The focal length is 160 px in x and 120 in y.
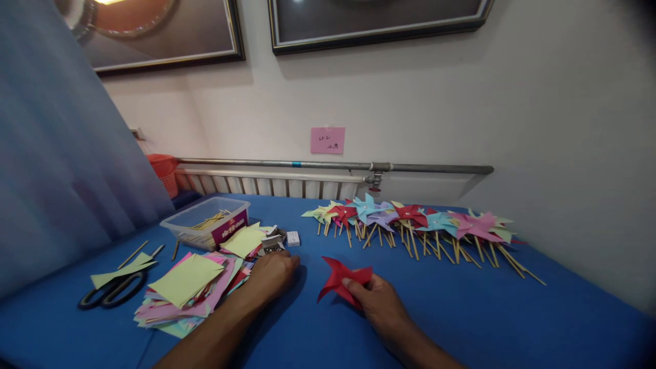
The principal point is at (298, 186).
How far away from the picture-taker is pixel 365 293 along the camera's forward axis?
0.258 meters

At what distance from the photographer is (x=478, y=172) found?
0.622 metres

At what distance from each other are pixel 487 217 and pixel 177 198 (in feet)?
4.358

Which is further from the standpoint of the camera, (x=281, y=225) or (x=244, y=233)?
(x=281, y=225)

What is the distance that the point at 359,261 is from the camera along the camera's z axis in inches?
16.33

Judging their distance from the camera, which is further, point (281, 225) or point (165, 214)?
point (165, 214)

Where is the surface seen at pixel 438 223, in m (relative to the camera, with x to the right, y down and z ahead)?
(0.408, 0.144, 0.472)

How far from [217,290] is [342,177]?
0.643 metres

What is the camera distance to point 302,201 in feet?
2.708

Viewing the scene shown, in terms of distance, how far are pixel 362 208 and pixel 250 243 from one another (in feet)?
1.220

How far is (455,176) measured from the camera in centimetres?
69.6

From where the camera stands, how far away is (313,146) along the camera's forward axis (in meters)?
0.747

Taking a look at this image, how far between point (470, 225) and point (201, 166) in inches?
44.14

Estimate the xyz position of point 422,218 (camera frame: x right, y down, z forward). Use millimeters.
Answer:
(375, 130, 490)

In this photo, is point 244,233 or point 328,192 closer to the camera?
point 244,233

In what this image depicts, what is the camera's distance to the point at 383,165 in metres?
0.671

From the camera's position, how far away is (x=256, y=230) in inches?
20.34

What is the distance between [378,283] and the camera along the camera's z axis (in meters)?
0.280

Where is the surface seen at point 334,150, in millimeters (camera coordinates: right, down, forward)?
(162, -217, 734)

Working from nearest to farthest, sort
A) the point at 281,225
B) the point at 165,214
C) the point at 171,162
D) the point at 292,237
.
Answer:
the point at 292,237, the point at 281,225, the point at 165,214, the point at 171,162

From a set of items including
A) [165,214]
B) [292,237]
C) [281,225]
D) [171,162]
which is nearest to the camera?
[292,237]

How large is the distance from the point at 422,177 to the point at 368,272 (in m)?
0.657

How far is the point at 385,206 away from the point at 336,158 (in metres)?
0.344
